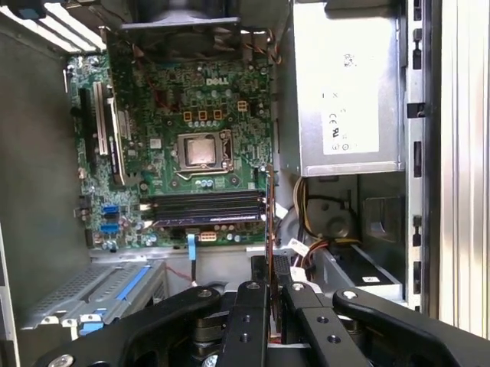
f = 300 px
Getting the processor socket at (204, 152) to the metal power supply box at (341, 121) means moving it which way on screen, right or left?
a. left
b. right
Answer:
b
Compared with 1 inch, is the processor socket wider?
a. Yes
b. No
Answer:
a
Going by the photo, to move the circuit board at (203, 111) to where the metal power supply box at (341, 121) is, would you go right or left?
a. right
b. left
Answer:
a
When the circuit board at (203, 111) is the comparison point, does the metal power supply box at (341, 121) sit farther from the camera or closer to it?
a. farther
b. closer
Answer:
b
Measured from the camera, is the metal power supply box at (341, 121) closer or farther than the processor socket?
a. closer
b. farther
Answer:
a
